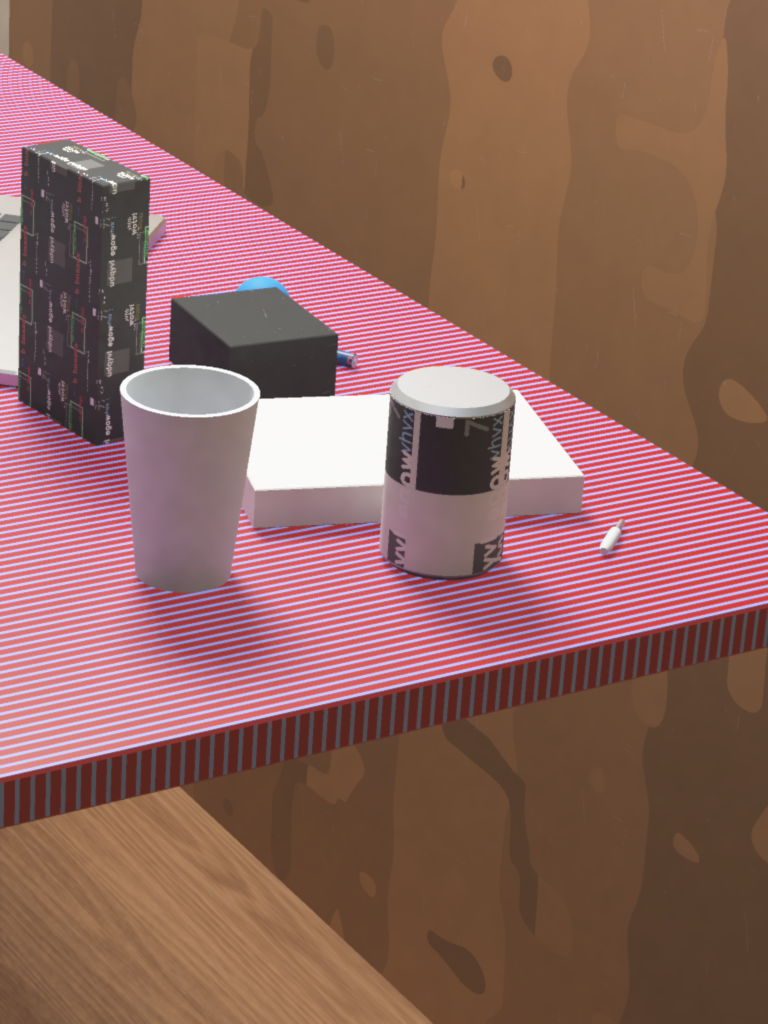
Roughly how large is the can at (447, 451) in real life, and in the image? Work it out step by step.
Actual size ≈ 12.6 cm
Edges: (437, 579), (455, 367)
Size in the image = √((455 − 437)² + (579 − 367)²) = 213 px
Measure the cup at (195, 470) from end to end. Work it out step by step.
Actual size ≈ 13.2 cm
Edges: (187, 365), (206, 590)
Size in the image = √((206 − 187)² + (590 − 365)²) = 226 px
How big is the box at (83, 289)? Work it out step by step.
Actual size ≈ 18.5 cm
Edges: (81, 437), (86, 148)
Size in the image = √((86 − 81)² + (437 − 148)²) = 289 px
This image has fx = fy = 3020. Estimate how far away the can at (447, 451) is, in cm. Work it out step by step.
Distance = focal length × actual size / size in the image = 3020 × 12.6 / 213 = 178.6 cm
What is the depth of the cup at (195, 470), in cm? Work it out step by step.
Distance = focal length × actual size / size in the image = 3020 × 13.2 / 226 = 176.4 cm
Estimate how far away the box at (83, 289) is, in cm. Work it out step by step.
Distance = focal length × actual size / size in the image = 3020 × 18.5 / 289 = 193.3 cm
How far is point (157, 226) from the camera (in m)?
2.307
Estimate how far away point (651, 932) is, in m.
2.633
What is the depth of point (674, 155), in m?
2.422
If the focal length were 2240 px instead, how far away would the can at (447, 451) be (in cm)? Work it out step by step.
Distance = focal length × actual size / size in the image = 2240 × 12.6 / 213 = 132.5 cm
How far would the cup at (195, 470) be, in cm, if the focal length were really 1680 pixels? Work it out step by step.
Distance = focal length × actual size / size in the image = 1680 × 13.2 / 226 = 98.1 cm
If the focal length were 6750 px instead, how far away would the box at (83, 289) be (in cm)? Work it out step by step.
Distance = focal length × actual size / size in the image = 6750 × 18.5 / 289 = 432.1 cm
